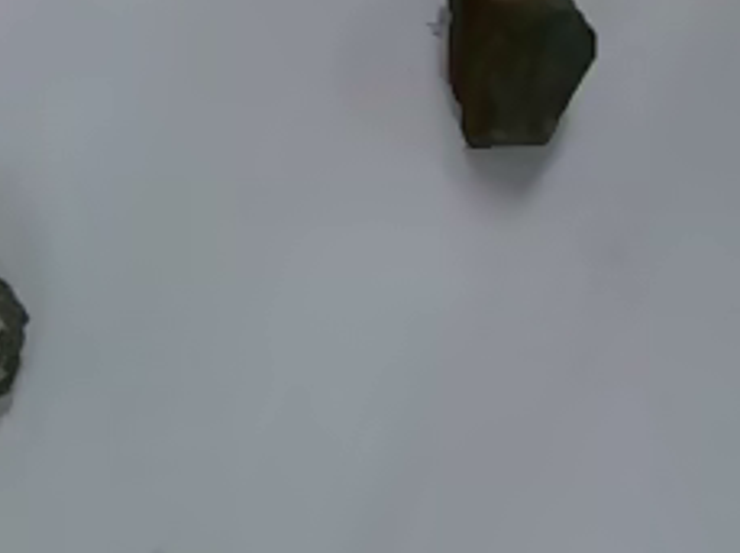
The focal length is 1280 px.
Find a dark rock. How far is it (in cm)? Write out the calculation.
Position in the image: (518, 43)
Opposite edges: (447, 46), (596, 46)
Span in pixels = 596 − 447 = 149 px
True span ≈ 2.1 cm
Distance = focal length × true span ÷ span in pixels = 1280 × 2.1 ÷ 149 = 18.0 cm
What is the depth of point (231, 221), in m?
0.18
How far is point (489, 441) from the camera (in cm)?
18.4
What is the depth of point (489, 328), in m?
0.18
